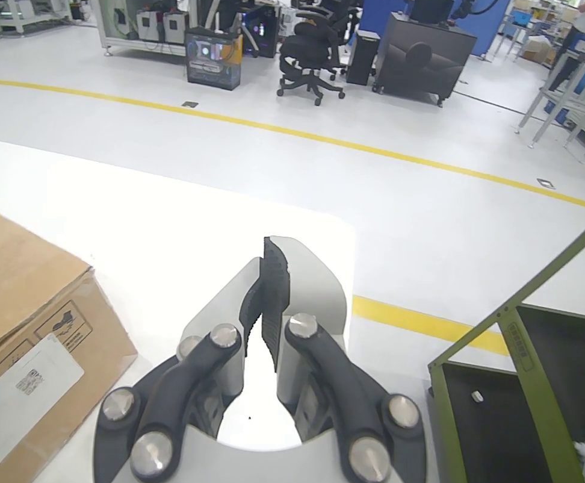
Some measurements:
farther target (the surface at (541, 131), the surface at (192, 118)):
the surface at (541, 131)
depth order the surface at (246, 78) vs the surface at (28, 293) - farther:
the surface at (246, 78)
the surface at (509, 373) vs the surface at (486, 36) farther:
the surface at (486, 36)
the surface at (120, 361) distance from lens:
0.3 metres
